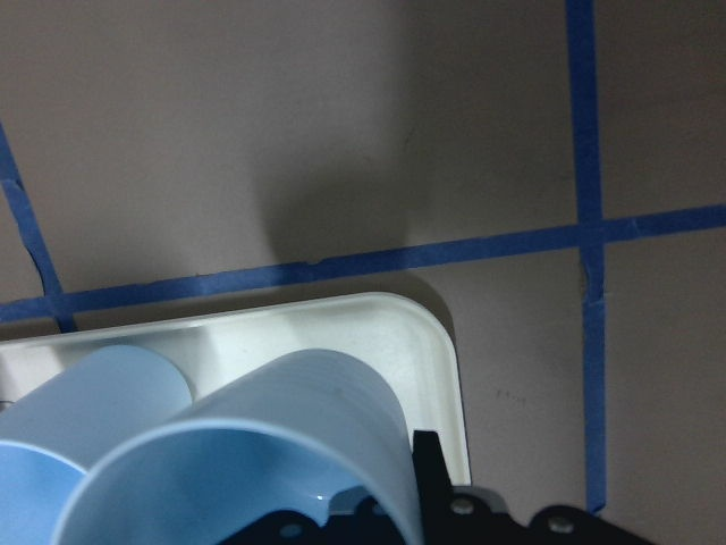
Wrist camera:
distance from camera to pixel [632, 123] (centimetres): 20.6
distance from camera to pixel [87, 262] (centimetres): 23.6
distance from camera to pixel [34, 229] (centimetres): 23.1
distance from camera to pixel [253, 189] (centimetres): 22.1
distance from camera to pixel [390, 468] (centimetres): 13.0
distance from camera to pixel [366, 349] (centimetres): 24.1
